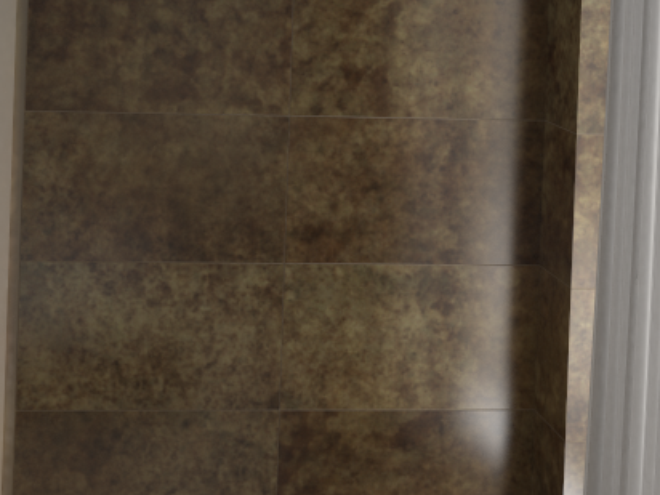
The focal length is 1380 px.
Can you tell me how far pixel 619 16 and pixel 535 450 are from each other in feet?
3.95

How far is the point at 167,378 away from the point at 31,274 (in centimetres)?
42

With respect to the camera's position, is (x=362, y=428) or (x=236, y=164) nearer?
(x=236, y=164)

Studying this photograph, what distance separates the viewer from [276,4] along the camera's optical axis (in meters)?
3.29

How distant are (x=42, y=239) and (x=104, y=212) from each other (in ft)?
0.53

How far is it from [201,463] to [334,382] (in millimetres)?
375

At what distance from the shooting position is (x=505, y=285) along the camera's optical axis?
3.58 meters

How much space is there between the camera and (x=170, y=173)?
131 inches

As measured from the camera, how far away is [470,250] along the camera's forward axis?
11.6 feet

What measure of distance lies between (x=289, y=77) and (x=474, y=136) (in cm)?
48

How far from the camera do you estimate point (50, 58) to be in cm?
321

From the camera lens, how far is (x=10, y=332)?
11.4ft

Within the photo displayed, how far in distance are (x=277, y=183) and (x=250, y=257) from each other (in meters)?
0.19

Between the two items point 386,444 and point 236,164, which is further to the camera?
point 386,444

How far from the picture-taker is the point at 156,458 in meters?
3.50

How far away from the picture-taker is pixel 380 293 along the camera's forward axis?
352cm

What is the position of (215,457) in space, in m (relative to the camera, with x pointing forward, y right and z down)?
(3.53, -0.28, 0.49)

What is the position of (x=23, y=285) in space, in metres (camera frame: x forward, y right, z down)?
(3.33, -0.73, 0.09)

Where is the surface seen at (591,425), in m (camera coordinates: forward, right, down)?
(3.15, 0.54, 0.35)

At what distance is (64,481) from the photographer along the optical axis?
136 inches
